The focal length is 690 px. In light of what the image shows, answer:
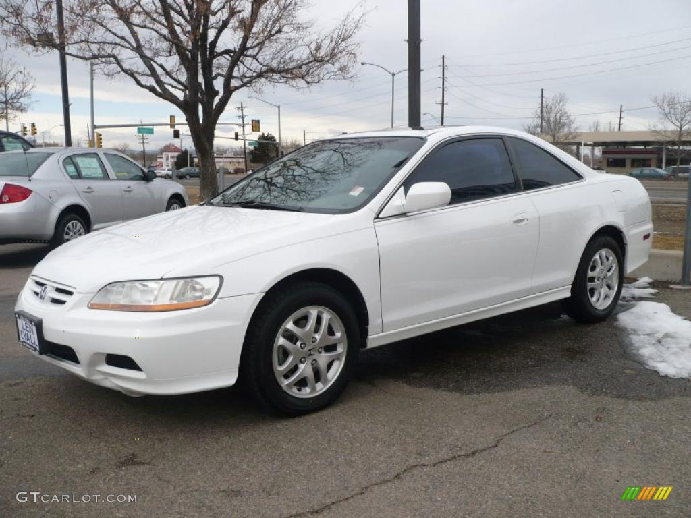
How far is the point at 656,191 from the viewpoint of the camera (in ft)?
88.5

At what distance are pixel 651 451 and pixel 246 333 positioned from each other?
1995 millimetres

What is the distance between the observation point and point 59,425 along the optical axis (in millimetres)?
3557

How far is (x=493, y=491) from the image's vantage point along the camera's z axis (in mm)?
2855

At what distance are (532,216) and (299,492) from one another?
106 inches

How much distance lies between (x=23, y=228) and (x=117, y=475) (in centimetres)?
650

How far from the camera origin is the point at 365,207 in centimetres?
397

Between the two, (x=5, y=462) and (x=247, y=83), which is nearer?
(x=5, y=462)

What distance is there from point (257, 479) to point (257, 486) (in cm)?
6

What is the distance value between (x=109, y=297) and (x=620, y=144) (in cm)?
7773

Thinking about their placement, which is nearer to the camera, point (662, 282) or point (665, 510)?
point (665, 510)

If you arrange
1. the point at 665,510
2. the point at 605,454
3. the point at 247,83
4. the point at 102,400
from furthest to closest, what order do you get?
the point at 247,83 → the point at 102,400 → the point at 605,454 → the point at 665,510

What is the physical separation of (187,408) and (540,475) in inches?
74.5

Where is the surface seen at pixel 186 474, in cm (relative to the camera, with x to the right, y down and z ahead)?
(-69, 94, 302)

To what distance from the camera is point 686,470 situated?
9.96 ft

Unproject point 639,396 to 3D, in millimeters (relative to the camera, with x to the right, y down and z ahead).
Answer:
(1671, 785, 3951)

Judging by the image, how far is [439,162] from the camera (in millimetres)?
4469

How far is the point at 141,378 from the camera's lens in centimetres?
325

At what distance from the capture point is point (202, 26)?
15.6m

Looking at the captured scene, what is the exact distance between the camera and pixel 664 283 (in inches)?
278

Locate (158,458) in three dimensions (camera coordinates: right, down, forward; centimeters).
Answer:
(-86, 91, 319)

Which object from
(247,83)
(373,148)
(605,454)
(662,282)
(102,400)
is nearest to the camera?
(605,454)

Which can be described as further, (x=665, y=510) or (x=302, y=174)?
(x=302, y=174)
